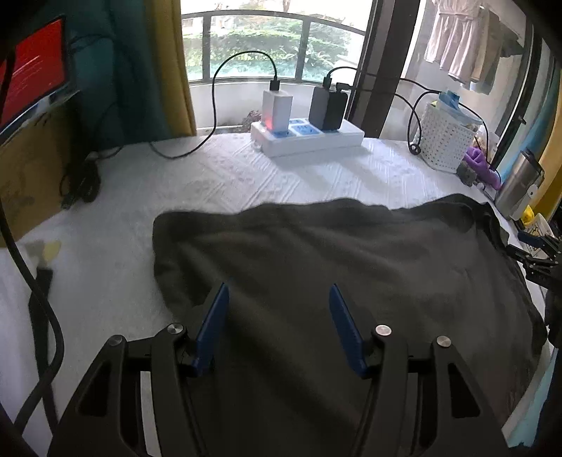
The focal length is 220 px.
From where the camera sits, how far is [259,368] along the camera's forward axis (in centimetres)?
11.4

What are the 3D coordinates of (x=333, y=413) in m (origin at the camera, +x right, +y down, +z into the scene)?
(0.035, 0.118, 0.101)

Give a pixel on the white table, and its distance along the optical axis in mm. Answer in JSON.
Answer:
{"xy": [246, 176], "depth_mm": 253}

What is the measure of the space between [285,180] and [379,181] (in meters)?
0.141

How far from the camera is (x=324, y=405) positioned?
10.6 centimetres

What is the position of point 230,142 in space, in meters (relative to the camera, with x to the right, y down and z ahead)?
(-0.074, -0.138, 0.304)

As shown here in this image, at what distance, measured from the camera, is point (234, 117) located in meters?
1.528

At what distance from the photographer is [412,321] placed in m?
0.148

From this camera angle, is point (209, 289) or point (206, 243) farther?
point (206, 243)

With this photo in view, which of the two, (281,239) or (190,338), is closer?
(190,338)

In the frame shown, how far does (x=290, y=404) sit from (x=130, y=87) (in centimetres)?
40.0

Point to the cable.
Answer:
(39, 299)

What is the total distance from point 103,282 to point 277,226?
0.170 meters

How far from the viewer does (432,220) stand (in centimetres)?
23.2

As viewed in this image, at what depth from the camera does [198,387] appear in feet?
0.325

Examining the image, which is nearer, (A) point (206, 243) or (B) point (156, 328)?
(B) point (156, 328)

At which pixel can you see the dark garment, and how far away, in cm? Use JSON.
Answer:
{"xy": [316, 267], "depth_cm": 17.7}

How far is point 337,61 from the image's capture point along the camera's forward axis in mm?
1449

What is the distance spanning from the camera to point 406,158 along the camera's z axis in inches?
13.76

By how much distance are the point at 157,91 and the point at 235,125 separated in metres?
1.442

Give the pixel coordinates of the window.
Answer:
(278,42)
